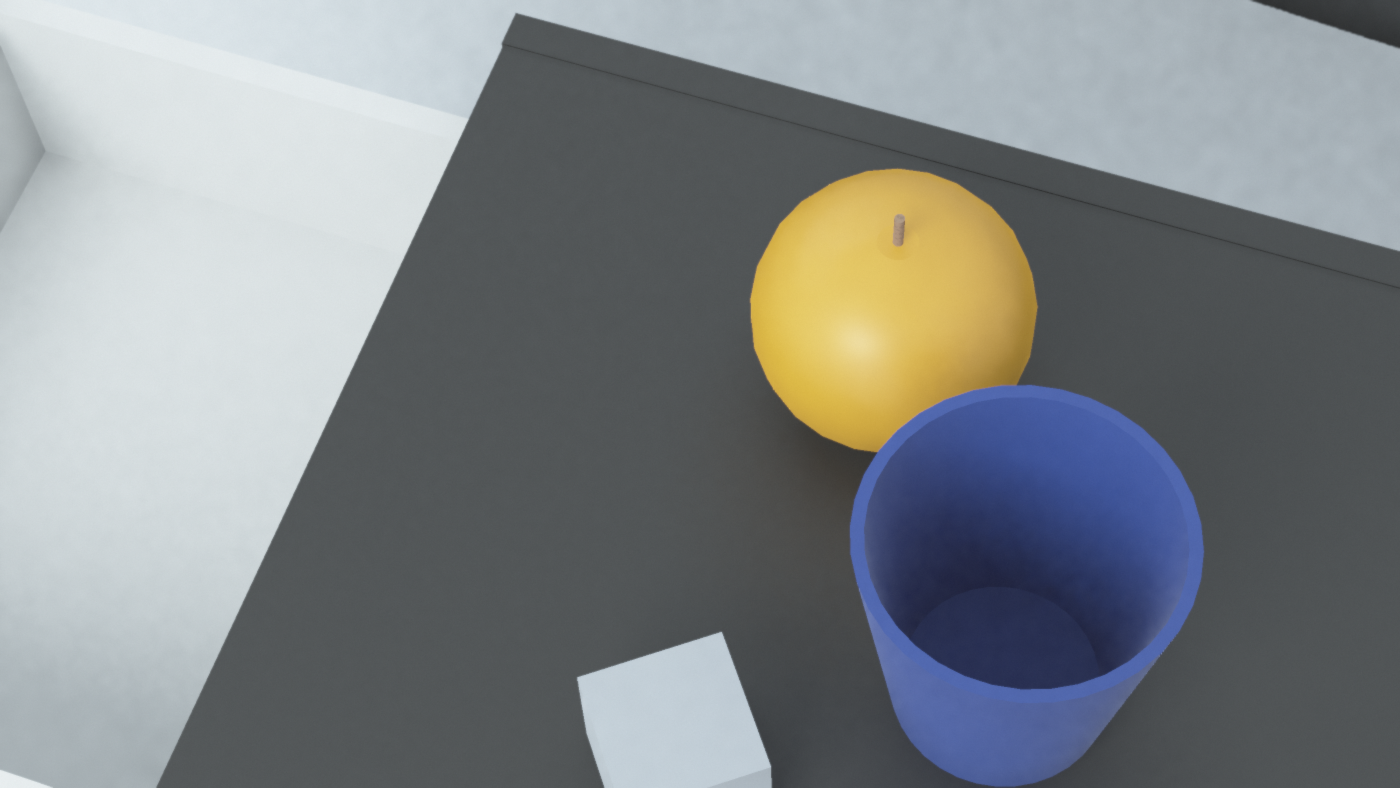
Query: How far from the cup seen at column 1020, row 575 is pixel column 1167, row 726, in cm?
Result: 4.9
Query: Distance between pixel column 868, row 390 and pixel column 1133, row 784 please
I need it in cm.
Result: 11.0
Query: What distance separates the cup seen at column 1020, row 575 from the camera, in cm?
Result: 64.0
